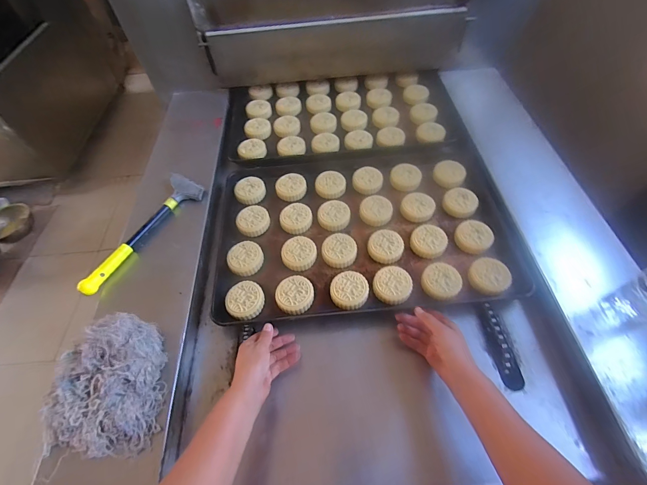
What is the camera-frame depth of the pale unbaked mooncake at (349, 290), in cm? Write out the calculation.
Edge pixels: (349, 270), (349, 310)
Actual size across the line of sight: about 7.7 cm
Apparent size = 310 - 270 = 40 px
Focal length: about 320 px
Depth = focal length * actual size / apparent size = 320 * 7.7 / 40 = 61.6 cm
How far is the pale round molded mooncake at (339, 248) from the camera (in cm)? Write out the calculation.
Edge pixels: (321, 250), (357, 250)
Actual size across the line of sight: about 7.6 cm
Apparent size = 357 - 321 = 36 px
Depth = focal length * actual size / apparent size = 320 * 7.6 / 36 = 67.6 cm
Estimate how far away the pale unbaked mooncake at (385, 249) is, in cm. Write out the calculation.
Edge pixels: (367, 246), (404, 246)
Actual size across the line of sight: about 7.8 cm
Apparent size = 404 - 367 = 37 px
Depth = focal length * actual size / apparent size = 320 * 7.8 / 37 = 67.5 cm
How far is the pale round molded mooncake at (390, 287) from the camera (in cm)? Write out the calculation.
Edge pixels: (372, 285), (413, 285)
Actual size across the line of sight: about 7.8 cm
Apparent size = 413 - 372 = 41 px
Depth = focal length * actual size / apparent size = 320 * 7.8 / 41 = 60.9 cm
